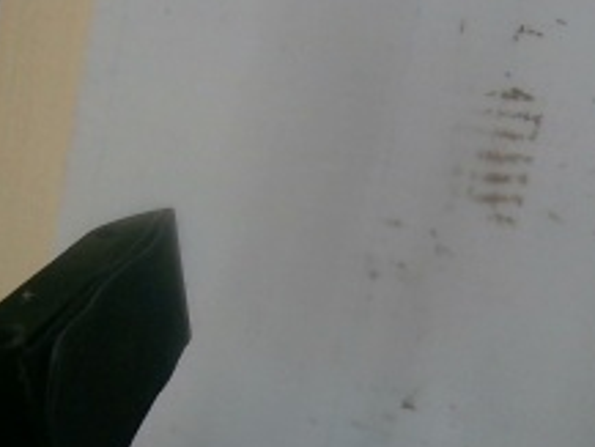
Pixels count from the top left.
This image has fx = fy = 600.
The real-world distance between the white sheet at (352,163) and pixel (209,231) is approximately 97 millimeters.
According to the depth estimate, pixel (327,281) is 343 millimeters from the camera.
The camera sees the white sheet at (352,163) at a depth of 335 millimeters.
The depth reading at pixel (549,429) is 305 millimeters.
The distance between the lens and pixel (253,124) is 354 millimeters.
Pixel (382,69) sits 326 millimeters from the camera.
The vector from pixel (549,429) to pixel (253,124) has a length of 237 millimeters.
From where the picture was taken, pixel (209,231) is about 367 millimeters away.
